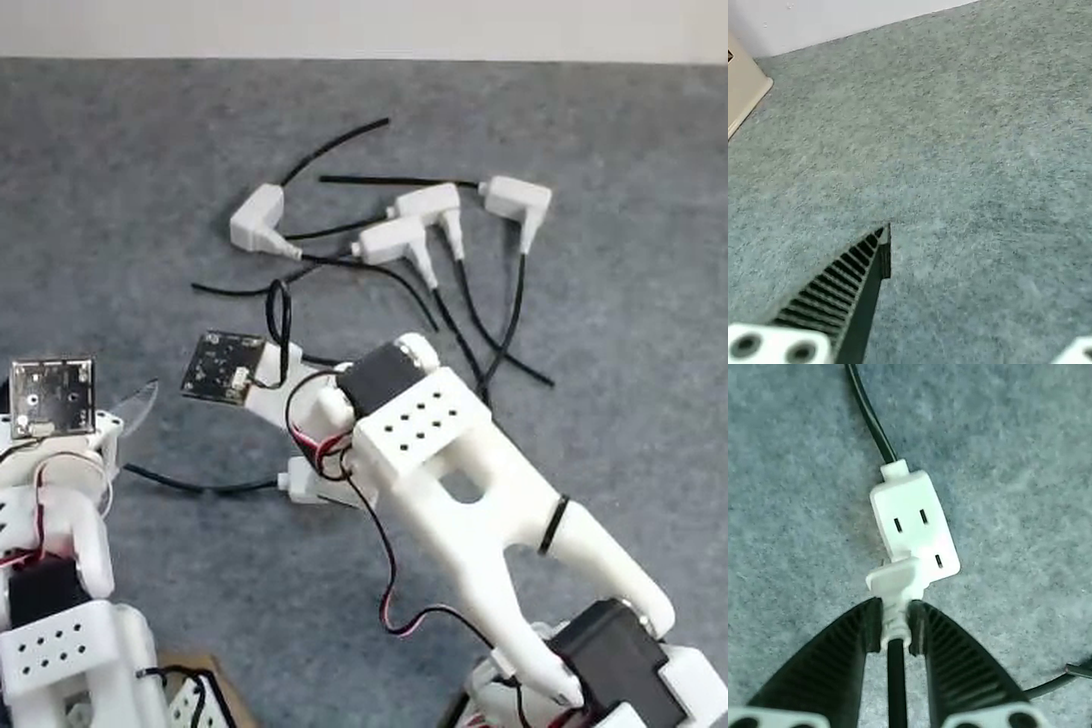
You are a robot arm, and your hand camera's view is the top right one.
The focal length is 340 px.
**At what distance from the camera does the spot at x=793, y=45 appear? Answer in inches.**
19.1 in

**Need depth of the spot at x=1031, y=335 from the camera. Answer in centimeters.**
16.0 cm

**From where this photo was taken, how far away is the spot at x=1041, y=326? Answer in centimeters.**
16.1 cm

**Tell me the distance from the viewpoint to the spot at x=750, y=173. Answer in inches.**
13.0 in

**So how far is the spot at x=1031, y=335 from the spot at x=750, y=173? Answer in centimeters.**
28.3 cm

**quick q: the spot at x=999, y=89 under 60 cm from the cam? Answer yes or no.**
yes

